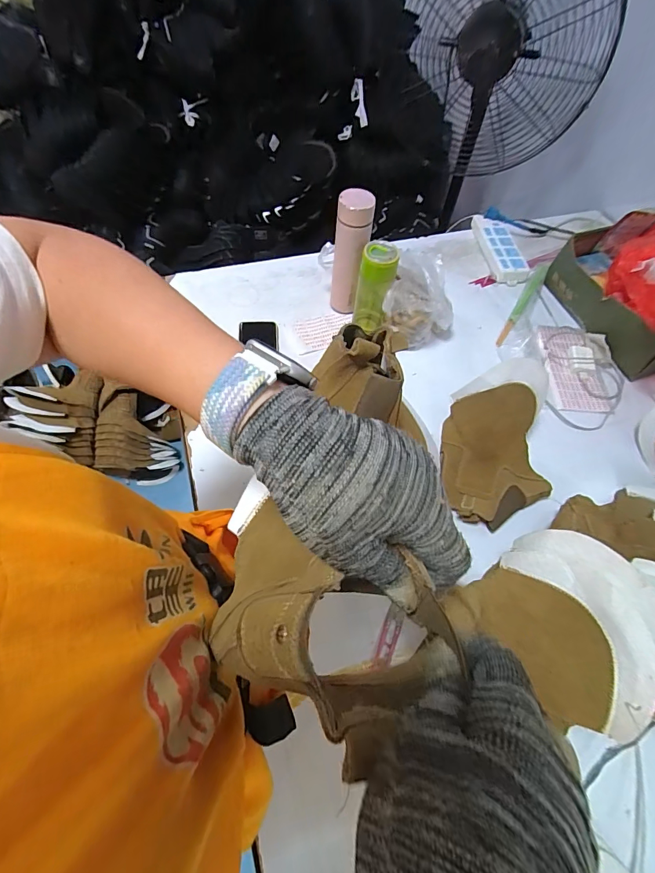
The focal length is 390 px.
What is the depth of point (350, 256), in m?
0.736
